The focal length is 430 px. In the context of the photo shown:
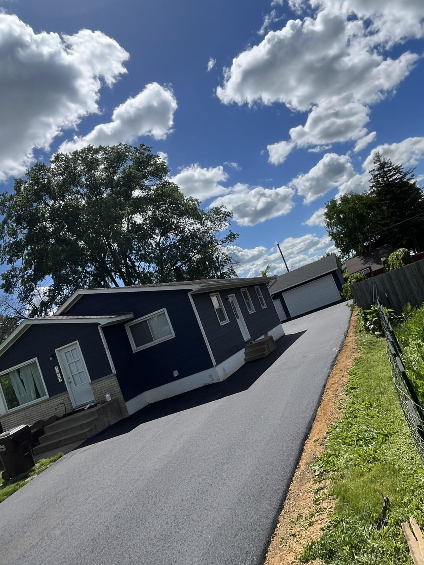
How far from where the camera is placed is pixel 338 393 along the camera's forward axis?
8.26 metres

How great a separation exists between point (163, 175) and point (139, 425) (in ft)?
76.9

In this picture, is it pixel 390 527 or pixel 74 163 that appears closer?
pixel 390 527

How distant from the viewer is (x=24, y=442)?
12.1m

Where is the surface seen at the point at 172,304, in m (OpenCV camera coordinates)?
(-1.36, 0.74, 15.52)

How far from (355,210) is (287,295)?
12684 millimetres

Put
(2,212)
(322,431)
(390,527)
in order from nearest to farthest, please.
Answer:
(390,527)
(322,431)
(2,212)

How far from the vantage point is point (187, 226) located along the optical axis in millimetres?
31987

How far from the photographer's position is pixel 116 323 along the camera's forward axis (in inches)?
618

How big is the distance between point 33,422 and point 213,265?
713 inches

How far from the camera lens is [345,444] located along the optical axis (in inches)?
224

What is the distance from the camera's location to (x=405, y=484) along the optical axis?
4.11 m

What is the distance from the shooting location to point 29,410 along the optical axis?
54.3ft

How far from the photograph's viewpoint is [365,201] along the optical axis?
4152cm

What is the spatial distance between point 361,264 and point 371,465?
37224mm

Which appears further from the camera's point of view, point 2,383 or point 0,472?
point 2,383

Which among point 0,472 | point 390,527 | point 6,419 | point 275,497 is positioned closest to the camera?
point 390,527

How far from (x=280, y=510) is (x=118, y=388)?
35.6 feet

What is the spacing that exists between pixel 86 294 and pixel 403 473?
14.8 meters

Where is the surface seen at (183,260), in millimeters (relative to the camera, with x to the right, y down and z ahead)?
(-1980, -1636, 31380)

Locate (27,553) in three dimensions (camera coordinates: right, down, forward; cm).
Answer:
(-253, 375, 633)

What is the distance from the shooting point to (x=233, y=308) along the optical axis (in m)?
18.7

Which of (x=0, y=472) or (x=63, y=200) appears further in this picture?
(x=63, y=200)
